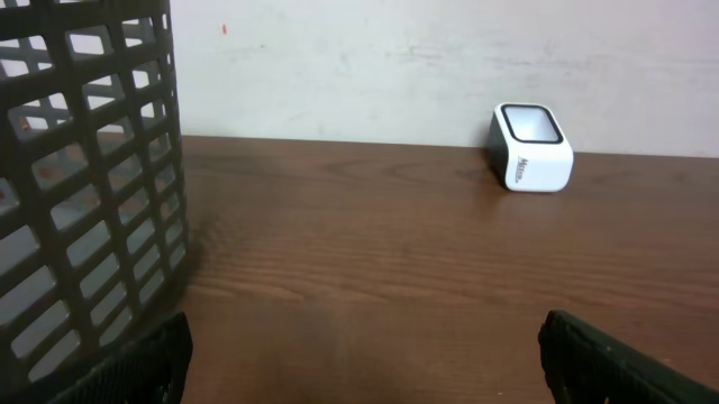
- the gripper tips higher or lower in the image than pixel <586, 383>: Higher
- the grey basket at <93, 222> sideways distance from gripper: Left by 0.139 m
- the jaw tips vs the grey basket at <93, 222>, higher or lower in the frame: Lower
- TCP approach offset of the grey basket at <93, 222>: 0.093 m
